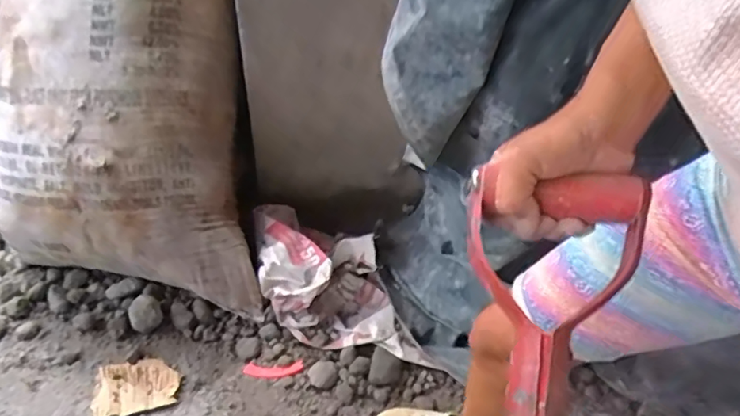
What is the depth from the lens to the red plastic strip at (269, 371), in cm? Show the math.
Edges: (242, 372), (304, 369)
Physical size across the view ≈ 11.8 cm
Size in the image = √((304 - 242)² + (372 - 369)²) = 62 px
Focal length ≈ 560 px
Distance = focal length × physical size / size in the image = 560 × 11.8 / 62 = 106.6 cm
